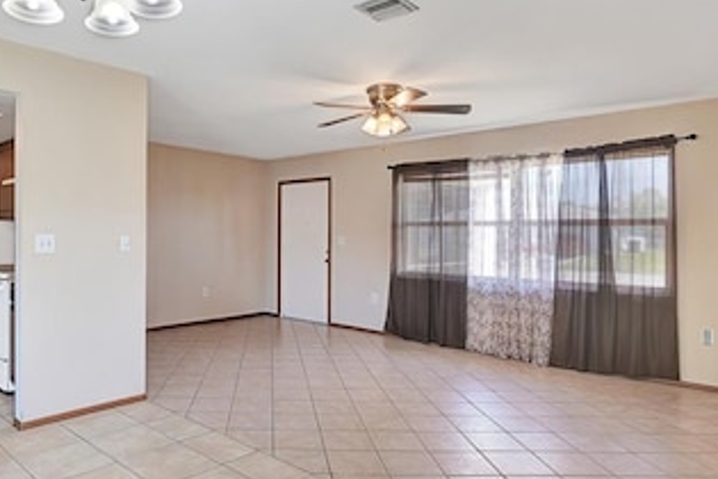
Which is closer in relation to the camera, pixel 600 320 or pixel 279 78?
pixel 279 78

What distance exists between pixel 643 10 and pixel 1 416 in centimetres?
437

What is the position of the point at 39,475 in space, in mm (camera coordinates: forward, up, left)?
(2275, -1196, 1628)

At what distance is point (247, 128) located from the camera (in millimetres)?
5237

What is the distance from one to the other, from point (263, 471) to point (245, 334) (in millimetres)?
3612

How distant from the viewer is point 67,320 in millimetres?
2977

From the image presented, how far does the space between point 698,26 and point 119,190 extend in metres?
3.50

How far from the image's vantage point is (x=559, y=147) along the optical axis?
208 inches

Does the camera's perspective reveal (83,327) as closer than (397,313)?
Yes

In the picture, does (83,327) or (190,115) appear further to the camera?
(190,115)

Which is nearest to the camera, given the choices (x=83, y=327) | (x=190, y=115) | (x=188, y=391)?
(x=83, y=327)

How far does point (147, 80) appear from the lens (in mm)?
3419

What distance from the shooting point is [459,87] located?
405 centimetres

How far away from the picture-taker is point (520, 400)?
4134 millimetres

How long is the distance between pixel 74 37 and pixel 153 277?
3795mm

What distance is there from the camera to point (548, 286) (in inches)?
207

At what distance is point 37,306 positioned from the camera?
280 centimetres

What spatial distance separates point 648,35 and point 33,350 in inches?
159

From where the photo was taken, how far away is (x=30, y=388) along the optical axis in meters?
2.76

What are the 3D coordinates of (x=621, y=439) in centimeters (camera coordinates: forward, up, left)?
(348, -121, -150)

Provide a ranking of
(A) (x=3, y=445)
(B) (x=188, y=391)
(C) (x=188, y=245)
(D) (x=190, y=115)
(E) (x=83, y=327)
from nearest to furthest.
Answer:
(A) (x=3, y=445)
(E) (x=83, y=327)
(B) (x=188, y=391)
(D) (x=190, y=115)
(C) (x=188, y=245)

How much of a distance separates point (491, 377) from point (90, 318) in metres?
3.37

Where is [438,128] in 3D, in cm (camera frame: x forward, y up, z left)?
(550, 115, -71)
